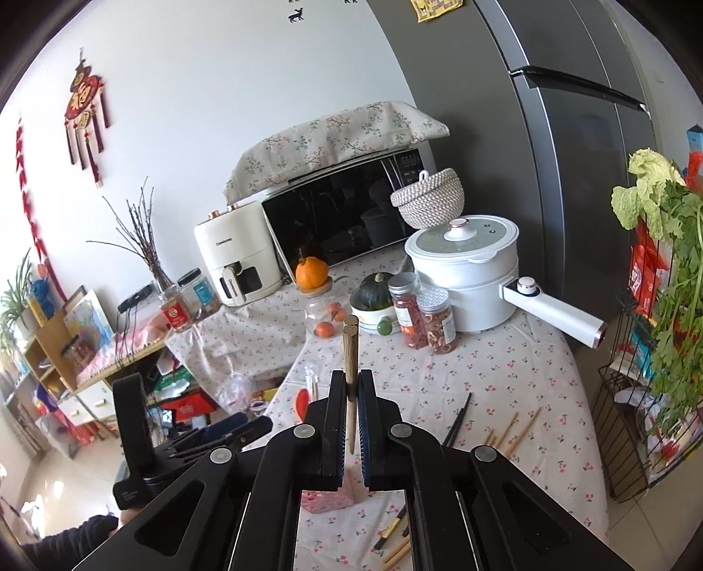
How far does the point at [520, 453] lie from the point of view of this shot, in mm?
Roughly 278 millimetres.

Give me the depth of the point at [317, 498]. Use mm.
Around 278 millimetres.

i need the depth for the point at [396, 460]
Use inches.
Approximately 2.8 inches.

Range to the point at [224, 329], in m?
It's roughly 0.799 metres from the lens.

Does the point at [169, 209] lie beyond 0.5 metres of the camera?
yes

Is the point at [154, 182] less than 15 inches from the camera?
no

